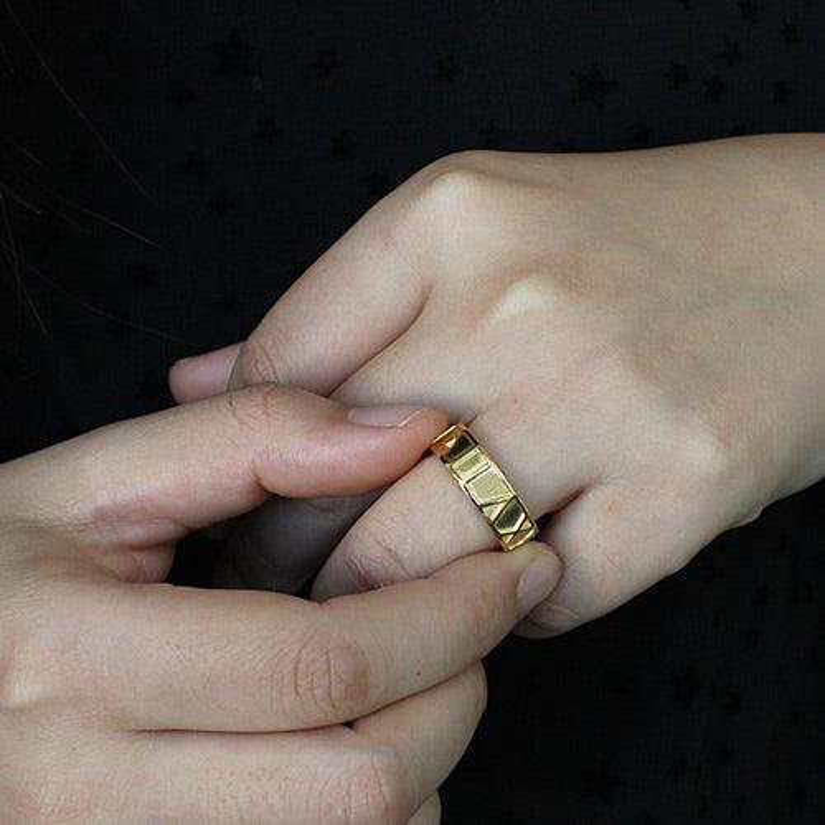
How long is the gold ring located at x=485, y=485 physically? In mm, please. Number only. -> 20
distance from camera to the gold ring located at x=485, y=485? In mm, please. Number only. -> 292
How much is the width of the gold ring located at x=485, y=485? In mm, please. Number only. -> 6
